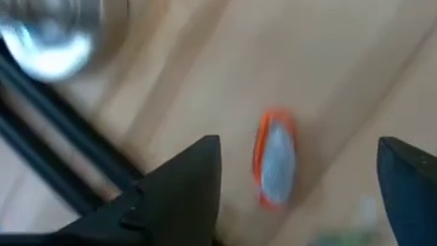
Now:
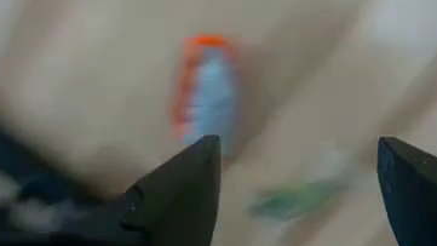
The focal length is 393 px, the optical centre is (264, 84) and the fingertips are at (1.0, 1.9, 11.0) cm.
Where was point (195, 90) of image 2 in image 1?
[267, 151]
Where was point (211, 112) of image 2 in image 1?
[278, 167]
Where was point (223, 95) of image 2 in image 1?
[286, 154]
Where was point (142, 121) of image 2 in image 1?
[232, 173]
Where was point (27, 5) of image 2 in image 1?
[158, 87]
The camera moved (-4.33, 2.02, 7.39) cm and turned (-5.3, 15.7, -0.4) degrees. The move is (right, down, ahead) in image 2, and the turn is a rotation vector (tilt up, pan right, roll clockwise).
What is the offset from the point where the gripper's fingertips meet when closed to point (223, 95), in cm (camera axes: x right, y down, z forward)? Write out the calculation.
Match in image 1: (286, 154)
Lens distortion: small
Without the rotation = (286, 154) rotated by (5.3, -15.7, 0.4) degrees = (177, 118)
Shift in x = 177 − 223 = -46 px
Pixels from centre = 177 − 264 = -87 px
Depth = (focal length × move right − pixels from centre × move ahead) / shift = (393 × (-4.33) − (-87) × 7.39) / (-46) = (-1701.69 − (-642.93)) / (-46) = -1058.76 / (-46) = 23.0 cm
Right of the camera = (x − centre x) × depth / focal length = (223 − 264) × 23.0 / 393 = -2.4 cm
Down from the camera = (y − centre y) × depth / focal length = (95 − 84) × 23.0 / 393 = 0.6 cm
Offset = (right, down, depth) − fingertips = (-2.4, 0.6, 23.0) − (1.0, 1.9, 11.0) = (-3.4, -1.3, 12.0) cm
Between the fingers? no
